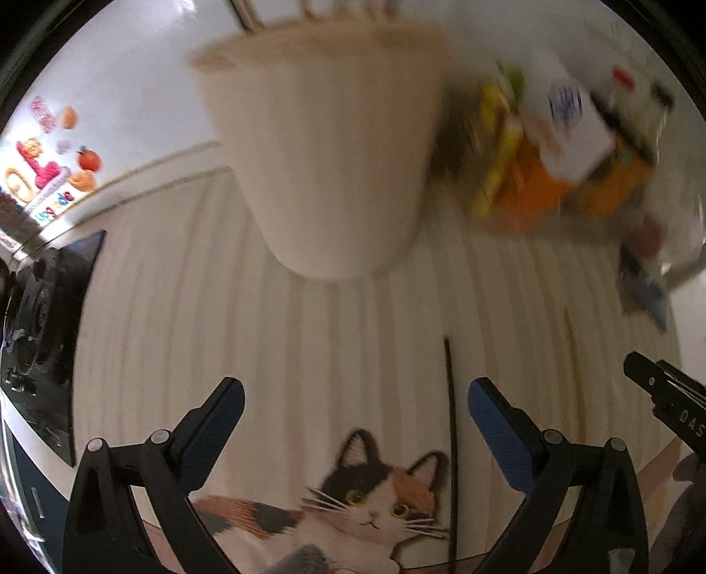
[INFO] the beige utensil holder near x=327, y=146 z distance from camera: 13 centimetres
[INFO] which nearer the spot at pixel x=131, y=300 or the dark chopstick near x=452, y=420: The dark chopstick near x=452, y=420
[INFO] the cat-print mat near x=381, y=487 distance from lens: 19 centimetres
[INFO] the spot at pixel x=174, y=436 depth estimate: 6 centimetres
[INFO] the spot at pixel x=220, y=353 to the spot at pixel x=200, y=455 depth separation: 17 centimetres
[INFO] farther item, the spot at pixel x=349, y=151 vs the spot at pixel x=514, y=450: The spot at pixel x=349, y=151
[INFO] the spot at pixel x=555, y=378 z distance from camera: 22 centimetres
